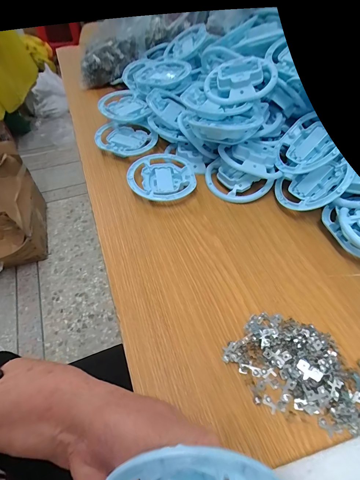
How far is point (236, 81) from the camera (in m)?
0.378
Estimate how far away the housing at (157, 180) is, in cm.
42.6
